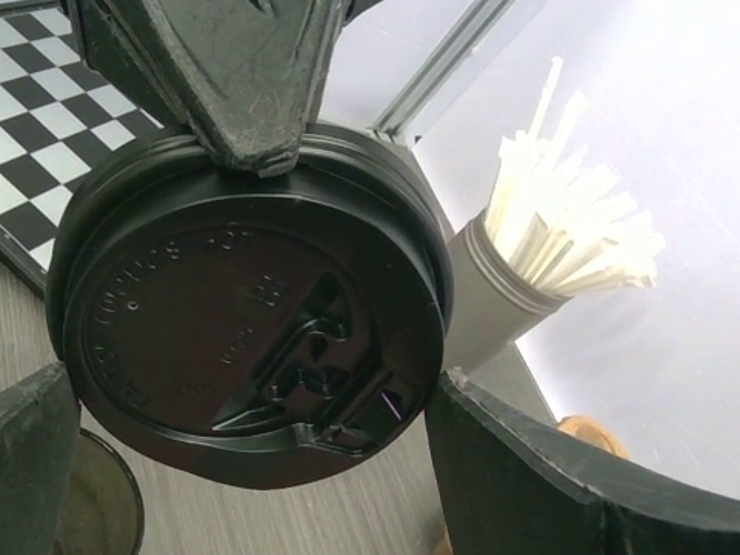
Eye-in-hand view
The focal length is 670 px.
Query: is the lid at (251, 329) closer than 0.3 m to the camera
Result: Yes.
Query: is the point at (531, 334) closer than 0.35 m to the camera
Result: No.
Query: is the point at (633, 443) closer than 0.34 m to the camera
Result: No.
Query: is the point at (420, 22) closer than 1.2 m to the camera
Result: Yes.
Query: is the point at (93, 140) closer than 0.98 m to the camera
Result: Yes.
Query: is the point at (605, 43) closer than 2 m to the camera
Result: Yes.
